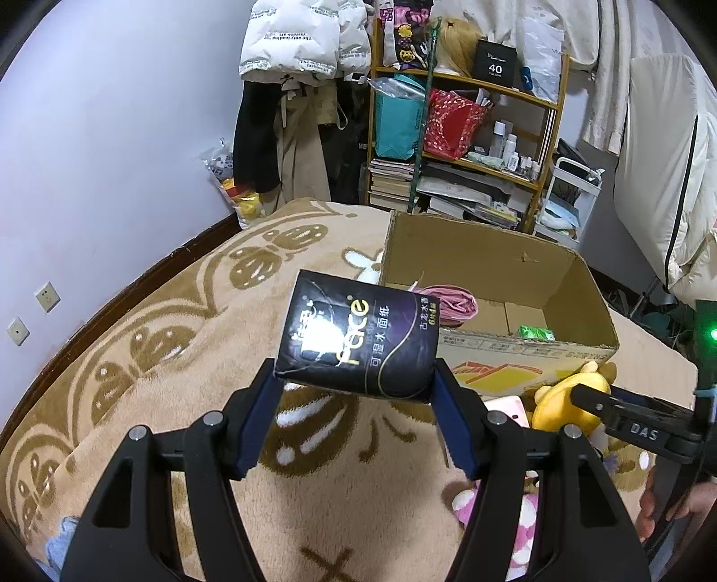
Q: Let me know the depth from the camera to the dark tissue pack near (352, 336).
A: Around 10.4 centimetres.
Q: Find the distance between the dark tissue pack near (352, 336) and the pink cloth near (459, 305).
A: Around 9.5 centimetres.
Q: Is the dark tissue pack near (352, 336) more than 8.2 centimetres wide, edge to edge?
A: No.
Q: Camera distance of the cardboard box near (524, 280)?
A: Around 30.3 centimetres.
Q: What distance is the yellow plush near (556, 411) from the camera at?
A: Around 17.2 centimetres.
